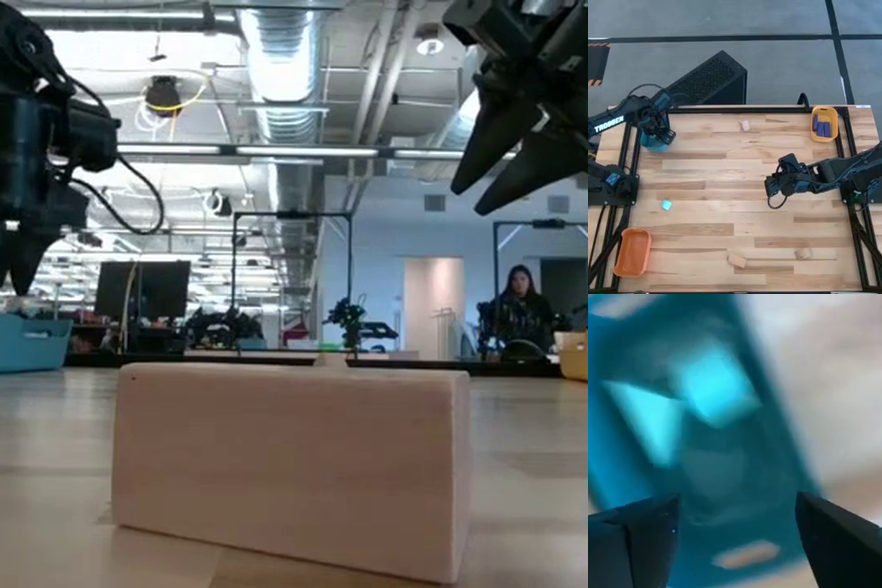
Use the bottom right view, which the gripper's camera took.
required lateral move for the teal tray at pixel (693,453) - Left
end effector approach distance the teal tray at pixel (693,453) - 0.088 metres
